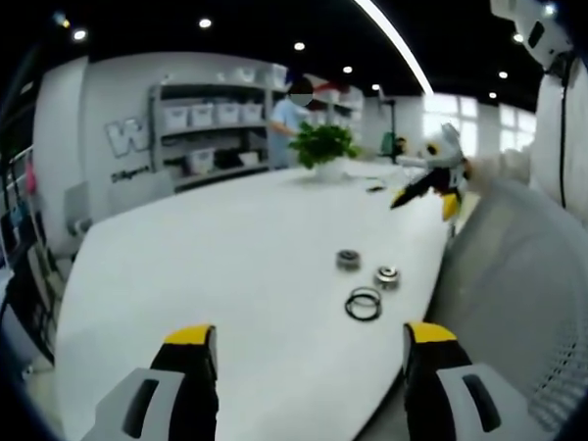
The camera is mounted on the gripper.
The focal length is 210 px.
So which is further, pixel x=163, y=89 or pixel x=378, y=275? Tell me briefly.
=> Looks like pixel x=163, y=89.
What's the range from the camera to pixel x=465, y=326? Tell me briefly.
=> Looks like 0.14 m.
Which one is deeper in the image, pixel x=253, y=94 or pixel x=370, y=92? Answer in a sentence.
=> Pixel x=370, y=92 lies farther out.
